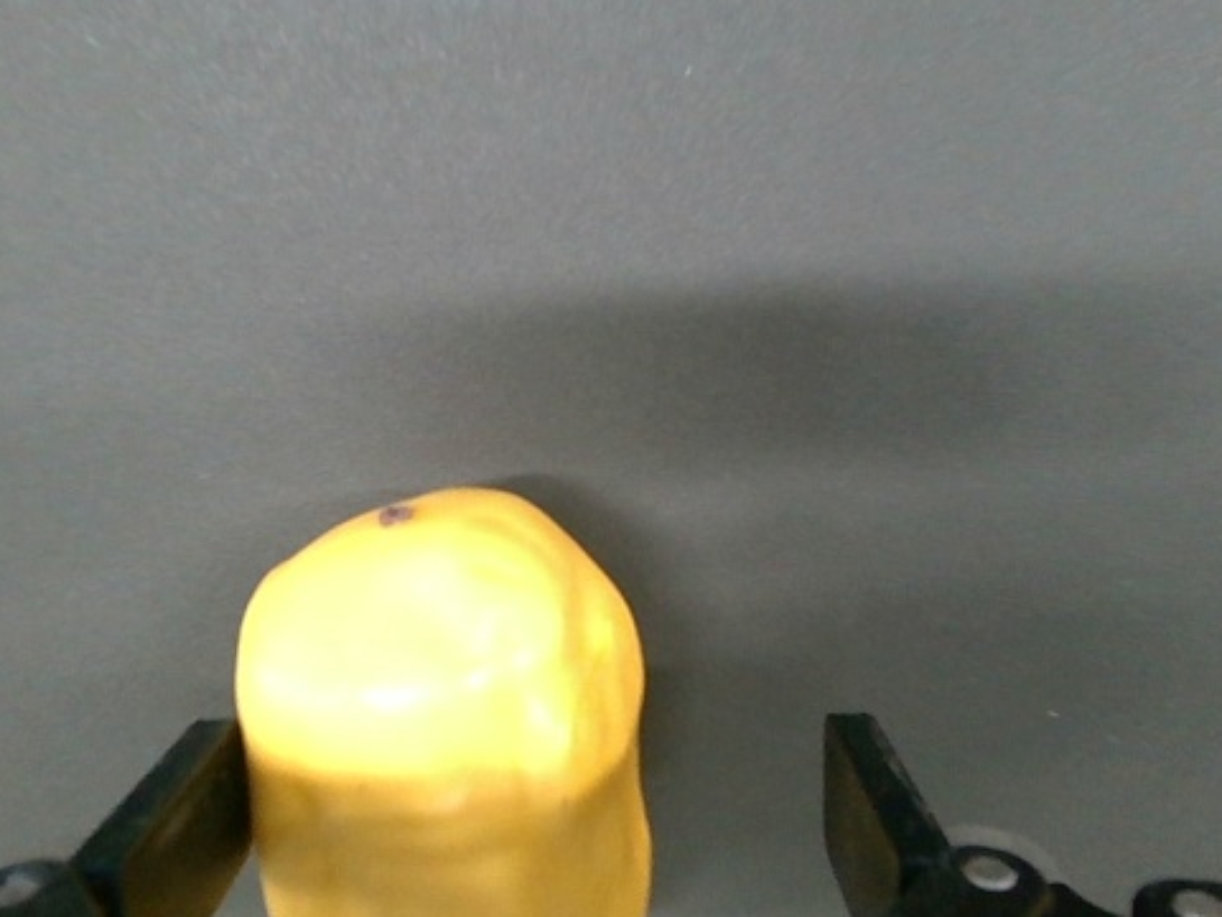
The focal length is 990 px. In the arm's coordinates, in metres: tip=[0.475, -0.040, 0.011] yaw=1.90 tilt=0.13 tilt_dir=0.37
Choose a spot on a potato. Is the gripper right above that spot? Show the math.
Potato: at (449, 742)
Spot straight below the gripper: (539, 781)
Gap right in the image ≈ -0.010 m
Gap up in the image ≈ 0.023 m
Image right, in the arm's axes = (cos(yaw), sin(yaw)) = (cos(1.90), sin(1.90)) = (-0.323, 0.946)
Image up, in the arm's axes = (-sin(yaw), cos(yaw)) = (-0.946, -0.323)
Move = gap right × image right + gap up × image up = -0.010 × (-0.323, 0.946) + 0.023 × (-0.946, -0.323) = (-0.019, -0.017) m
Goal = tip + move = (0.475, -0.040) + (-0.019, -0.017) = (0.456, -0.057) m
Length of the move = √((-0.019)² + (-0.017)²) = 0.025 m
Lined up (within 0.02 m)? 0.025 ≥ 0.02, so no
